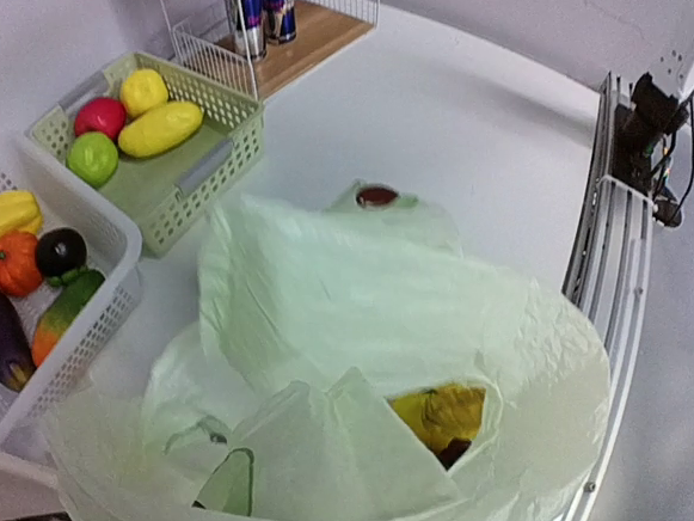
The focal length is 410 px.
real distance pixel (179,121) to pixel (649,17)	79 cm
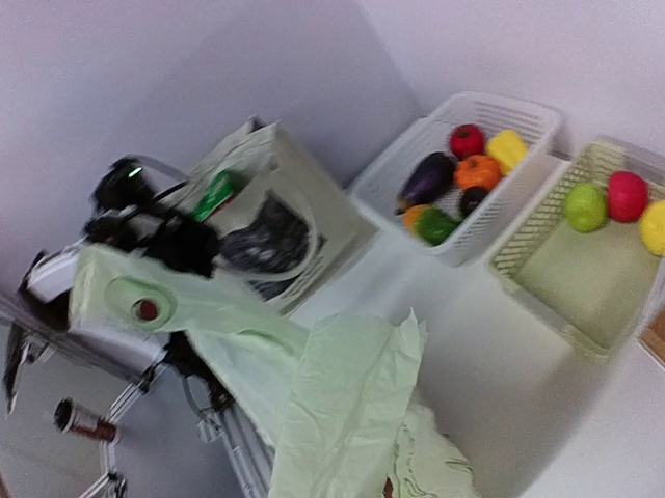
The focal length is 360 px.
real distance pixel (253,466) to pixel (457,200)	60 cm
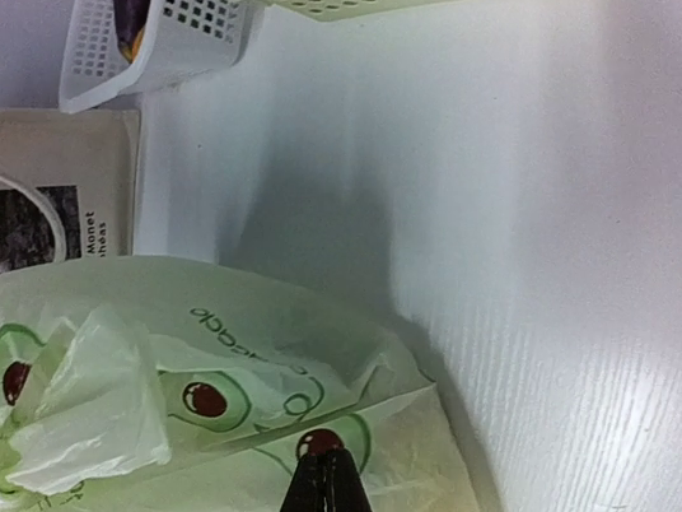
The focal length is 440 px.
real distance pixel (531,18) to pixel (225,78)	27 cm
